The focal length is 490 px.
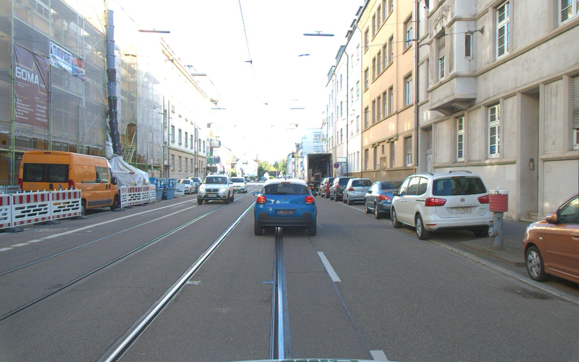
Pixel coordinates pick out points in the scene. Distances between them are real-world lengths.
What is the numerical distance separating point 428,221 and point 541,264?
4.81m

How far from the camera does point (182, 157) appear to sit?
204 feet

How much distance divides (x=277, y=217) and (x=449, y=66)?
1145 centimetres

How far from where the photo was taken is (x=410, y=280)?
763cm

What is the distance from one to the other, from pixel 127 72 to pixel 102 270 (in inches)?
1142

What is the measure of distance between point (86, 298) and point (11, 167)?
15276 millimetres

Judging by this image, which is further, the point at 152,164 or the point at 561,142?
the point at 152,164

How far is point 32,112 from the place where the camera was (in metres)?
20.5

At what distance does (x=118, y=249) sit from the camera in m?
10.5

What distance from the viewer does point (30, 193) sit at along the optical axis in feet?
50.1

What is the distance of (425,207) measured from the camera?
12.8m

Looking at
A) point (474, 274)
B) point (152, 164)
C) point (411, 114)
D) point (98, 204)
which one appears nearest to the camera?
point (474, 274)

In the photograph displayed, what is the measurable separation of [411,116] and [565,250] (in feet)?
72.4

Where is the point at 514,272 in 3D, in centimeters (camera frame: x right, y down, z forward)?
(389, 159, 857)

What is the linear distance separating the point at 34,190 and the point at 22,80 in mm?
4638

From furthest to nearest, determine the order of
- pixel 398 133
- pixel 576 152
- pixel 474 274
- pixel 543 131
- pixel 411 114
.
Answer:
pixel 398 133 → pixel 411 114 → pixel 543 131 → pixel 576 152 → pixel 474 274

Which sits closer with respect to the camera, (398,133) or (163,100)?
(398,133)

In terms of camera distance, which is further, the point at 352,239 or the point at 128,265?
the point at 352,239

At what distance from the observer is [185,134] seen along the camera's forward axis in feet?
210

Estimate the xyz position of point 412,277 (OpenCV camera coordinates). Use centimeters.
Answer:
(193, 155, 797)

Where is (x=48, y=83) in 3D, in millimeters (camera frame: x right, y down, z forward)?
(-11061, -4061, 21929)

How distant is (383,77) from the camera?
35.6 m

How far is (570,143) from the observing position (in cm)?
1305
